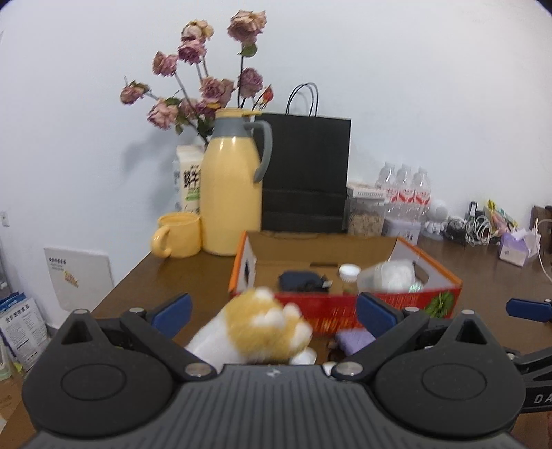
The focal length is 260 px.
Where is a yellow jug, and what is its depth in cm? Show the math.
Location: (233, 170)
Endpoints: (222, 255), (243, 110)
Size in pixels = √((243 - 222)² + (255 - 110)²) = 147 px
Actual size ≈ 31.2 cm
Distance from the camera = focal length · actual size / size in pixels = 260 · 31.2 / 147 = 55.2 cm
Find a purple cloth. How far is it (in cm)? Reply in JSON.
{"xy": [351, 340], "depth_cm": 26.1}
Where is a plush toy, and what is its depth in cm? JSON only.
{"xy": [252, 329], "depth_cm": 20.3}
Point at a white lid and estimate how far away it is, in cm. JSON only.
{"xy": [349, 271], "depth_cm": 46.5}
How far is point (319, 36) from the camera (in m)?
0.623
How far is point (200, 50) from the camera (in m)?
0.435
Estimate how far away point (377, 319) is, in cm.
11.0
